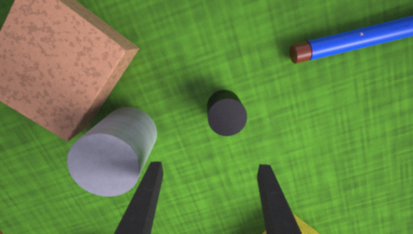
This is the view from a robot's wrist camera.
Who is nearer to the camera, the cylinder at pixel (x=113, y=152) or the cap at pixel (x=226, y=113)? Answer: the cylinder
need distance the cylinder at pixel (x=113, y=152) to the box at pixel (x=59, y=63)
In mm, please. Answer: 67 mm
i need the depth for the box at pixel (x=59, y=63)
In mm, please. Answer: 145 mm
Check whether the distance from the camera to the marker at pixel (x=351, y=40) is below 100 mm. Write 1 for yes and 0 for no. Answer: 0
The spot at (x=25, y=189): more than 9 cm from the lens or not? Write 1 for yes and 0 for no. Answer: 1
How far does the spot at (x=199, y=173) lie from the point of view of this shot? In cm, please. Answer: 21.1 cm
